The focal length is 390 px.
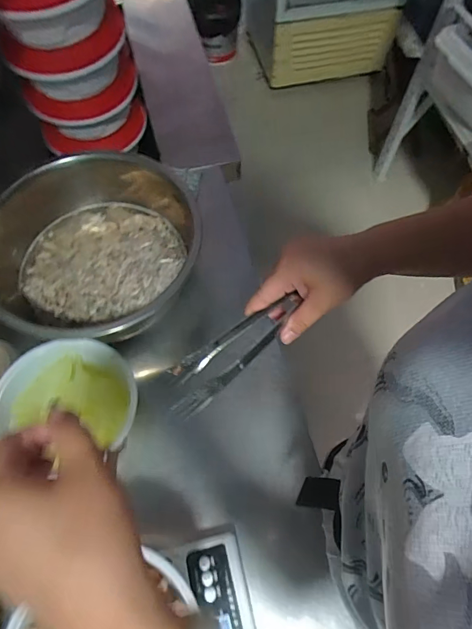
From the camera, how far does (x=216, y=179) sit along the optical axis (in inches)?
28.88

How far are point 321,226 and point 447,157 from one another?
23.44 inches

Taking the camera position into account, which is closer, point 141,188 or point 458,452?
point 458,452

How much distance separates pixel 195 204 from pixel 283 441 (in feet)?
1.161

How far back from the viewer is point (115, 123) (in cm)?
62.2

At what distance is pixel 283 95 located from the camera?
2048 millimetres

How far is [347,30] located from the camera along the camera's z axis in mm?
2038

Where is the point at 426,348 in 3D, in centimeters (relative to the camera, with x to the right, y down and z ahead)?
(10.7, 2.0, 22.1)

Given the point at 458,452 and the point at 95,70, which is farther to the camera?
the point at 95,70

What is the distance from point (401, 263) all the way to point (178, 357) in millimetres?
335

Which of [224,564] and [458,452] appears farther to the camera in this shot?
[224,564]

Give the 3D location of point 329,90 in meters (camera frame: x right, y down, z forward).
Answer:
(0.496, -1.180, 2.216)

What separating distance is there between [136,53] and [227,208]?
0.390m

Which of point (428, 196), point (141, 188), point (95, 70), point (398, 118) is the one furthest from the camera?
point (428, 196)

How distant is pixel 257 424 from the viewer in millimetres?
505

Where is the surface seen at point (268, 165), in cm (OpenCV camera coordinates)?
(13.2, -61.1, 170.1)

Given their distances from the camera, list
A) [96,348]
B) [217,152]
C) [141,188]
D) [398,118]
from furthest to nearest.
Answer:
[398,118] > [217,152] > [141,188] > [96,348]

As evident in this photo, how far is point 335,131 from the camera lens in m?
2.220

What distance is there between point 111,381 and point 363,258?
33.0cm

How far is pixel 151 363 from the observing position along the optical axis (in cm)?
56.4

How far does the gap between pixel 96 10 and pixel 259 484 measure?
1.943ft

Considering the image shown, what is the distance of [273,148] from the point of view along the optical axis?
1.720 metres

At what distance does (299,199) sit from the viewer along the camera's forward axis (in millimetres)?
1775
